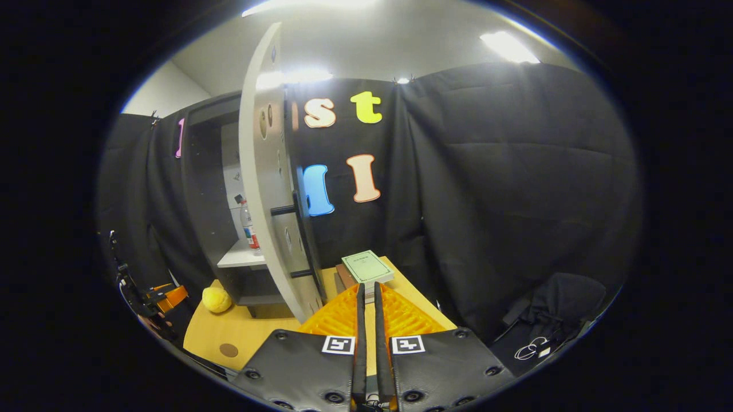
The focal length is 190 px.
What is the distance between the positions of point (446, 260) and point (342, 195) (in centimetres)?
75.4

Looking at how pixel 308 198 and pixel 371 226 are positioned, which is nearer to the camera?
pixel 308 198

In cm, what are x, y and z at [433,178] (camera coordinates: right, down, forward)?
(37.3, -20.6, 97.8)

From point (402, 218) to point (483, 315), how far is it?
92.7cm

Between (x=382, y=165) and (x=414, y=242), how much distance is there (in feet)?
1.955

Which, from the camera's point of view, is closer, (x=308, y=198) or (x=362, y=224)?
(x=308, y=198)

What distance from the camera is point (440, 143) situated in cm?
89.2

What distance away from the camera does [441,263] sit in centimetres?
101.9

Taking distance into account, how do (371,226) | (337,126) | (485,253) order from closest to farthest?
(485,253)
(337,126)
(371,226)

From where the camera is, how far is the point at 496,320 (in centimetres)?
73.4

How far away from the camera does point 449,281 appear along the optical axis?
982mm

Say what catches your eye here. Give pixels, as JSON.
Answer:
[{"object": "bottle", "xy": [248, 226]}, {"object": "small round brown coaster", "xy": [229, 350]}]

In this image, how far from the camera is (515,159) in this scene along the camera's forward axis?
0.594 meters

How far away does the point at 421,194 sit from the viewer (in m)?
1.069

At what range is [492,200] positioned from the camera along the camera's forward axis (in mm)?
734

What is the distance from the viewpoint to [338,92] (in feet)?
2.931

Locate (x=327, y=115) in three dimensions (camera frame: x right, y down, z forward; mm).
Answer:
(-226, -611, 901)

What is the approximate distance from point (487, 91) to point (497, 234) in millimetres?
826
